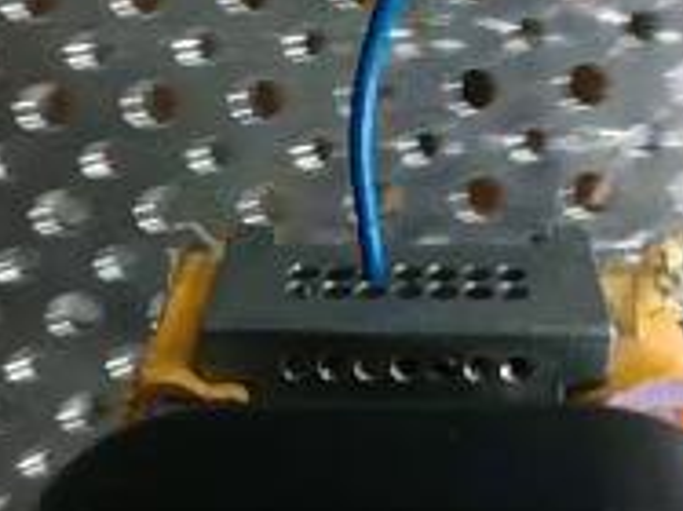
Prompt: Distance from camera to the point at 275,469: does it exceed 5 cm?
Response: yes

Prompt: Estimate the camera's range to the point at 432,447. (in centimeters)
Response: 8.2 cm

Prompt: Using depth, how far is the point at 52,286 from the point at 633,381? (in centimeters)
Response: 13.4 cm

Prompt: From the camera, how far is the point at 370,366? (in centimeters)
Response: 11.5 cm

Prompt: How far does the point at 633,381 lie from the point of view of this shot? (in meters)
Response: 0.113 m

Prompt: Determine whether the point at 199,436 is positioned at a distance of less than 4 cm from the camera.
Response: no

